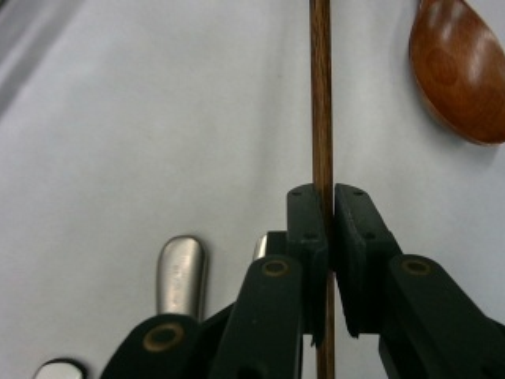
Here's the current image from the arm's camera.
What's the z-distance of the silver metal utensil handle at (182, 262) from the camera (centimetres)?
13.1 cm.
